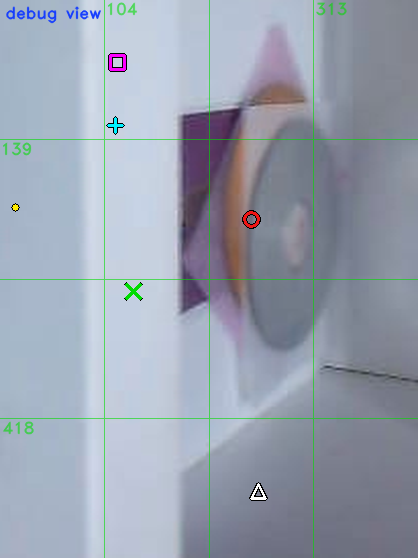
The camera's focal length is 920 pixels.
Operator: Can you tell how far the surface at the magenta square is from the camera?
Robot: 0.08 meters
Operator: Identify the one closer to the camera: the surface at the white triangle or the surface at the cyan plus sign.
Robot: the surface at the cyan plus sign
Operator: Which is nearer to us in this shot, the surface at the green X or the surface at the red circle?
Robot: the surface at the green X
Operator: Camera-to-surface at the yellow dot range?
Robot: 0.08 meters
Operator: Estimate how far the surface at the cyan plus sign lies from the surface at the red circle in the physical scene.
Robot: 0.34 meters
